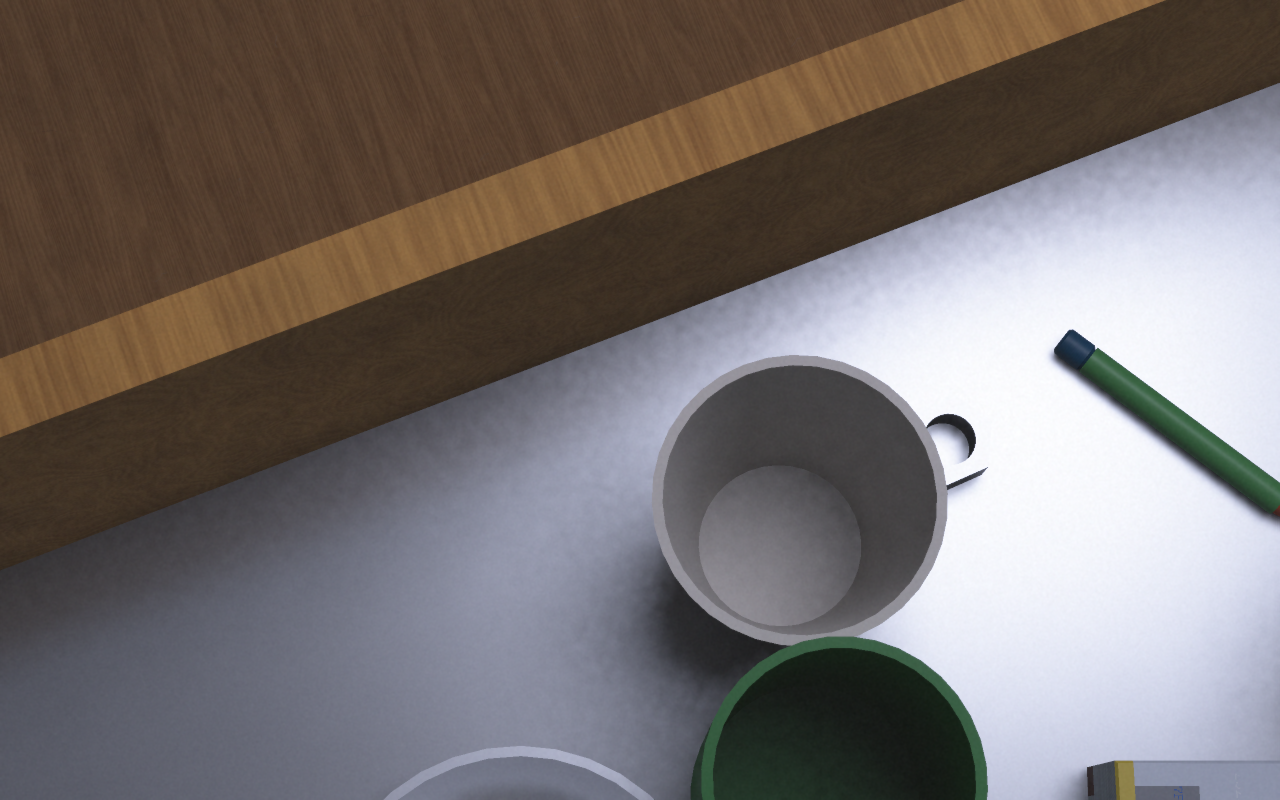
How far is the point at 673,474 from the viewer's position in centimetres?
55.9

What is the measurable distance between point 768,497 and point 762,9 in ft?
3.440

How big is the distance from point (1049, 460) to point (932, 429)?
1.52 inches

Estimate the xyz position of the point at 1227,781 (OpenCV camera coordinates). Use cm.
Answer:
(17.0, 11.0, 57.0)

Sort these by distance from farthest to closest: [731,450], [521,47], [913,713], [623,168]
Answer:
[521,47] → [731,450] → [913,713] → [623,168]

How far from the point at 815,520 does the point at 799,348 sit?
58 millimetres

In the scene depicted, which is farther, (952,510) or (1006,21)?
(952,510)

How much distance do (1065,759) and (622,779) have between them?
0.139 m

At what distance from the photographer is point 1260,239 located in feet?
2.130

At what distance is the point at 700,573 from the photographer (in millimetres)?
603

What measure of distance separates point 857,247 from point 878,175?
6.6 cm

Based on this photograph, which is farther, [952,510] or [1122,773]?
[952,510]

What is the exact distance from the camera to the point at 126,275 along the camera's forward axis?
5.110ft

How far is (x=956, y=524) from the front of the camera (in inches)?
24.67

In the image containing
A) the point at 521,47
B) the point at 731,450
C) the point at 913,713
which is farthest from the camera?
the point at 521,47

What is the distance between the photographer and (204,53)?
1602 millimetres

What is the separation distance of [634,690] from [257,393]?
6.04 inches

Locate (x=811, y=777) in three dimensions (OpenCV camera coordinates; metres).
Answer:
(0.053, 0.116, 0.604)

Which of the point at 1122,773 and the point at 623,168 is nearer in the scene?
the point at 623,168

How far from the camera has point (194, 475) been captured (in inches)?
23.87

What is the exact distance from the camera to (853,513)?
623 millimetres

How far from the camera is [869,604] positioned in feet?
1.850

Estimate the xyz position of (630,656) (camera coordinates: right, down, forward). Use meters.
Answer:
(-0.003, 0.080, 0.617)
